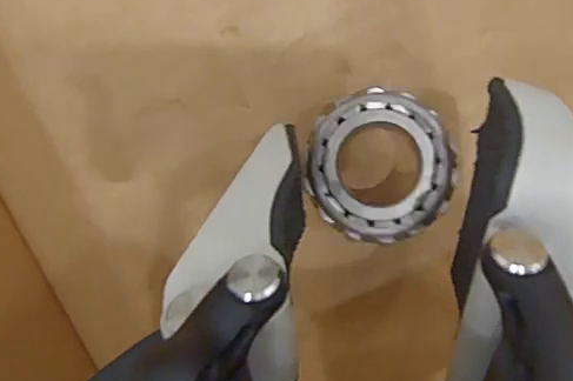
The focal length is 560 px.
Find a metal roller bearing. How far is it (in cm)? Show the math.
Pixel: (367, 222)
Endpoints: (381, 88), (381, 242)
Apparent size = 242 − 88 = 154 px
Physical size ≈ 3.7 cm
Distance = focal length × physical size ÷ apparent size = 560 × 3.7 ÷ 154 = 13.5 cm
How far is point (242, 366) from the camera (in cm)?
8.2
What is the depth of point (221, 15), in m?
0.146
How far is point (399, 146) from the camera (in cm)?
15.1
